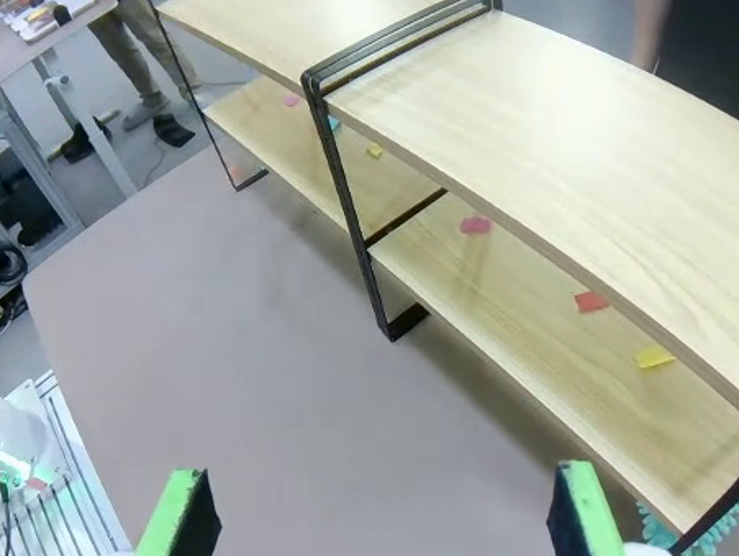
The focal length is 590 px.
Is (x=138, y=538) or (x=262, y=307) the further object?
(x=262, y=307)

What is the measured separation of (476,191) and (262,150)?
44.0 cm

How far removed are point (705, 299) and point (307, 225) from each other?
653 millimetres

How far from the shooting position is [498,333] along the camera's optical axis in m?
0.50

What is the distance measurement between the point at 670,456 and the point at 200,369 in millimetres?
564

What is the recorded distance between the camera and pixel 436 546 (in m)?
0.54

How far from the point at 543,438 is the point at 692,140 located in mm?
357

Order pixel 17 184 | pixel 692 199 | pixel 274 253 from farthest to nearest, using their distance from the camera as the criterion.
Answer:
1. pixel 17 184
2. pixel 274 253
3. pixel 692 199

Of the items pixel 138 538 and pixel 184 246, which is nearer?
pixel 138 538

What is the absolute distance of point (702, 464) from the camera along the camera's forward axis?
1.277 feet

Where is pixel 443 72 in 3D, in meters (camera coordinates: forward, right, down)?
(0.453, 0.059, -0.165)

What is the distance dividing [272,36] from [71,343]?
554 millimetres

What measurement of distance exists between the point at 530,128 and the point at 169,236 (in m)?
0.68

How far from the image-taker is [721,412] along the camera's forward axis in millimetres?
411

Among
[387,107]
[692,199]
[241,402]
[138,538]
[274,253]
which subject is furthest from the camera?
[274,253]

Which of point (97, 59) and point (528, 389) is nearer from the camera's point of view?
point (528, 389)

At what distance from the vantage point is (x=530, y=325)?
19.74 inches

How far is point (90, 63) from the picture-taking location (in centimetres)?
339.9

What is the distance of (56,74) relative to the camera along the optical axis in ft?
6.09

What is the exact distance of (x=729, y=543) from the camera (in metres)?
0.47

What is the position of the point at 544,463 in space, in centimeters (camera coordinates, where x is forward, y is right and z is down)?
(57.6, 18.4, 19.0)

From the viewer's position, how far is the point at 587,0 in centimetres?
272.2

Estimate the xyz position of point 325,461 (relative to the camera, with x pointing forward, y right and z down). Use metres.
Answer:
(0.626, -0.049, 0.201)
